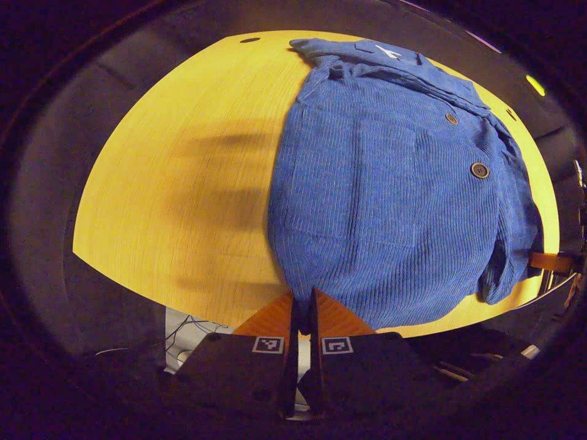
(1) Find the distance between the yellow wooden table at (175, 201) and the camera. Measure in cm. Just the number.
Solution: 17.2
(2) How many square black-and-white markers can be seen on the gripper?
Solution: There are two square markers on the gripper.
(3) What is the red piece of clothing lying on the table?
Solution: The clothing on the table is blue, not red, and it looks like a corduroy shirt or jacket.
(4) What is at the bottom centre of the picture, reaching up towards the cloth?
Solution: It is a gripper with two fingers.
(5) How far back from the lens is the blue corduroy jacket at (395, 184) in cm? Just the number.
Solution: 15.9
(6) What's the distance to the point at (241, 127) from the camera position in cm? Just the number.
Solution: 18.5
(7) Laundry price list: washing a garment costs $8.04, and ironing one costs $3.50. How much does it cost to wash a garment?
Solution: Washing a garment costs $8.04.
